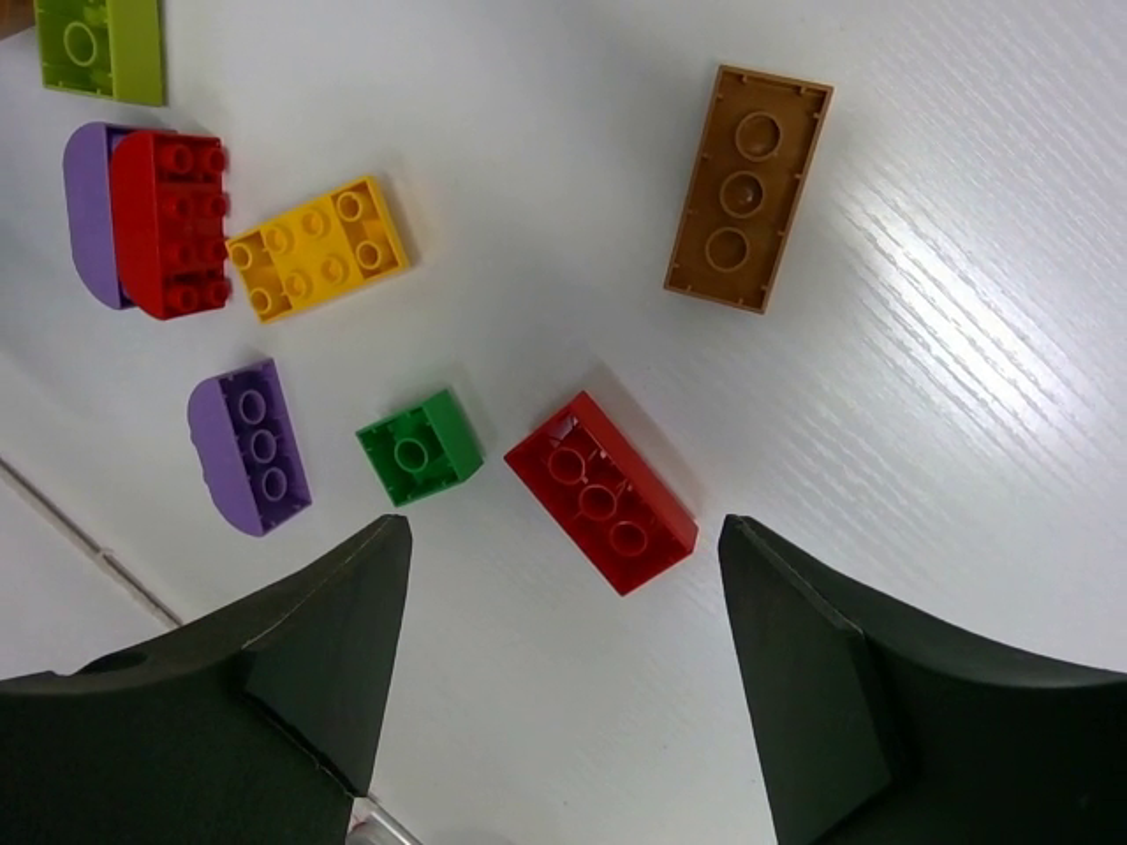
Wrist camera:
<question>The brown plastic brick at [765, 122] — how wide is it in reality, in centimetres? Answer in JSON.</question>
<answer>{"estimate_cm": 3.1}</answer>
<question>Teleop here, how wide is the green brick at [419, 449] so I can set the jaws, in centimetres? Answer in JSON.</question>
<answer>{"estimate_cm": 3.7}</answer>
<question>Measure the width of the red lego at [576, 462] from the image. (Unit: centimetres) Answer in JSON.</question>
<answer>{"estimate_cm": 3.5}</answer>
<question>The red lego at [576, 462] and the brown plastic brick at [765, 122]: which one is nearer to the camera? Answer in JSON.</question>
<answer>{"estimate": "brown plastic brick"}</answer>
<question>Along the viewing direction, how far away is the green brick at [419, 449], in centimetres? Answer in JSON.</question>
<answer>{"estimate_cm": 25.3}</answer>
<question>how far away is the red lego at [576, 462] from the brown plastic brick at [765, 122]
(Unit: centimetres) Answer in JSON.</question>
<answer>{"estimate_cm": 11.8}</answer>
